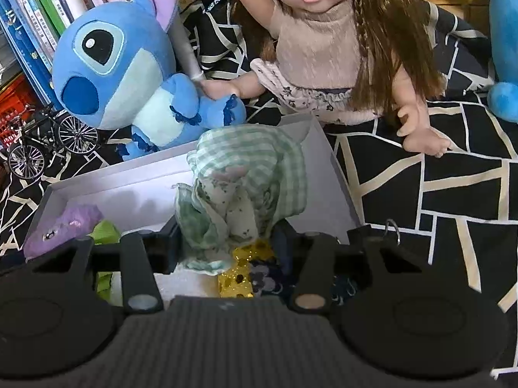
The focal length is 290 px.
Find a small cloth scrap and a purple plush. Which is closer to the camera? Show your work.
Small cloth scrap: at (249, 170), depth ≈ 14.6 cm
Purple plush: at (78, 221), depth ≈ 23.9 cm
Depths: 14.6 < 23.9
Closer: small cloth scrap
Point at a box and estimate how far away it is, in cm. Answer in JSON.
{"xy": [134, 193], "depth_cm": 27.5}
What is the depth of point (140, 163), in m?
0.271
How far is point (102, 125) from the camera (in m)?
0.276
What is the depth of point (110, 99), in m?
0.246
